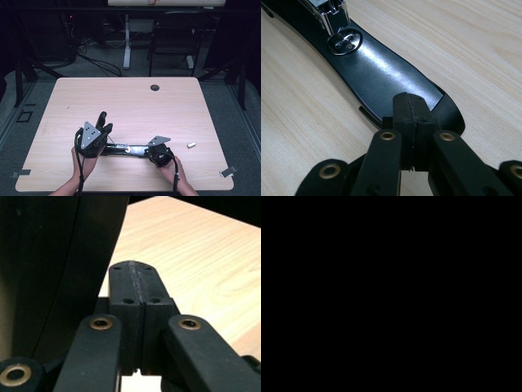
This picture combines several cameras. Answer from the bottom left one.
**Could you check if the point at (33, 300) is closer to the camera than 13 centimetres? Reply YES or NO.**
YES

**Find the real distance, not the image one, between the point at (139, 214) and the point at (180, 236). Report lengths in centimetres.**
13.2 centimetres

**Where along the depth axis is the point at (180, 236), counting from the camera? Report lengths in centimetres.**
50.6 centimetres

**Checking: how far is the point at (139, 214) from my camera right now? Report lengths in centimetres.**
59.0 centimetres

